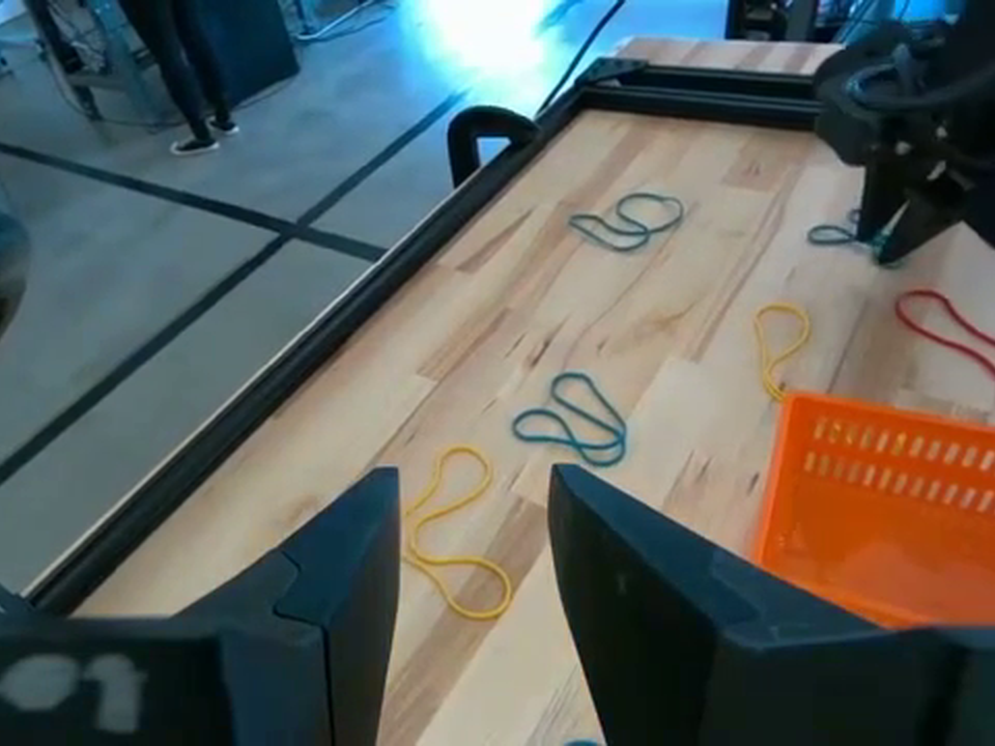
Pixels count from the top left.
How far laterally do the gripper fingers have to travel to be aligned with the basket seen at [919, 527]? Roughly is fine. Don't use digits.
Right two hundred forty-six millimetres.
Along the line the hand is pointing, how far ahead of the fingertips does the basket lie? Roughly is fine. Don't use digits.
Two hundred millimetres.
I'm the arm. In my wrist camera, how far is the basket above or below where I'm pointing? Roughly is fine. Don't use digits.
Down one hundred thirty-two millimetres.
